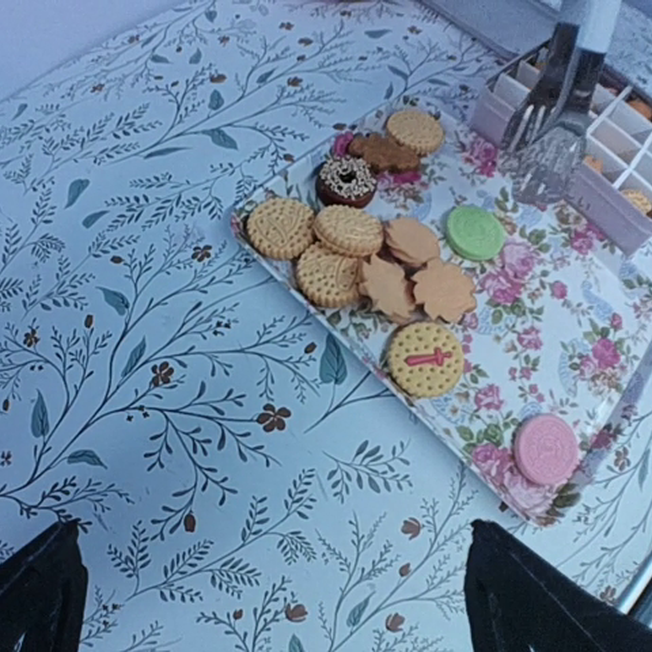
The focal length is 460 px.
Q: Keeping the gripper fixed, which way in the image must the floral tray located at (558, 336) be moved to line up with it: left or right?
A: left
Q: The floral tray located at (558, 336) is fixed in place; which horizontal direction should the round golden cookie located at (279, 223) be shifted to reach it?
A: right
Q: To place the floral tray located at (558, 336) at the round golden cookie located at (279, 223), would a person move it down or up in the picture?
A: up
